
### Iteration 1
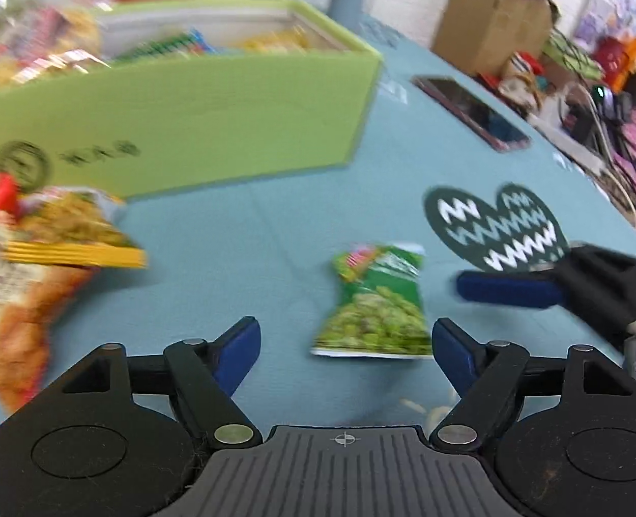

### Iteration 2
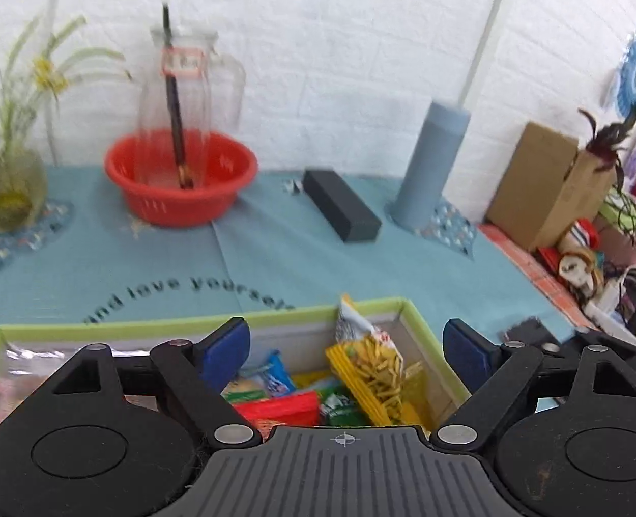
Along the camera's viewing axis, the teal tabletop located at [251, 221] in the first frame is 22.7 centimeters out.
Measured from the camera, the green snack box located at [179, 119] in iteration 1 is 19.2 centimeters away.
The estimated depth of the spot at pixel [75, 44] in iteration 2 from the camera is 35.2 centimeters.
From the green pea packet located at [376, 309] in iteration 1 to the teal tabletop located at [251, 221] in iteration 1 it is 9.6 centimeters.
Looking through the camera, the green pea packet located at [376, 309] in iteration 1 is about 17.8 centimeters away.
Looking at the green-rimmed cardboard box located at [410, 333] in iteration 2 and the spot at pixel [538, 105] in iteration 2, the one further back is the spot at pixel [538, 105] in iteration 2.
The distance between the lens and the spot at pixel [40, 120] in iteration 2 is 39.5 centimeters.
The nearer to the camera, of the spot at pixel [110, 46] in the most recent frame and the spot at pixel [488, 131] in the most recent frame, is the spot at pixel [110, 46] in the most recent frame.
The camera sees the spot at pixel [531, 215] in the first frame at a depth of 29.4 centimeters.
